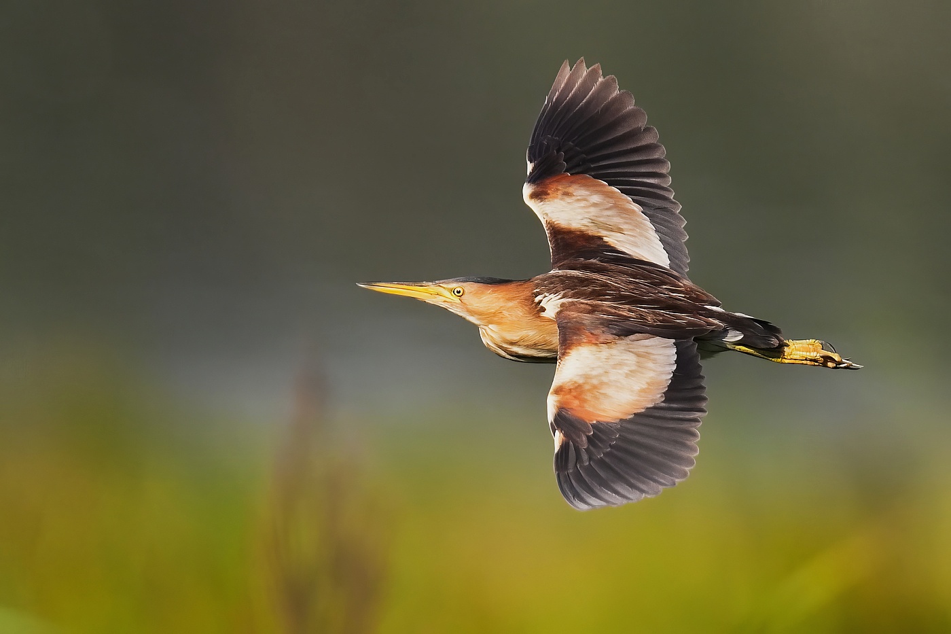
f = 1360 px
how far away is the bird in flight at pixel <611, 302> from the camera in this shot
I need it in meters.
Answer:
1.085
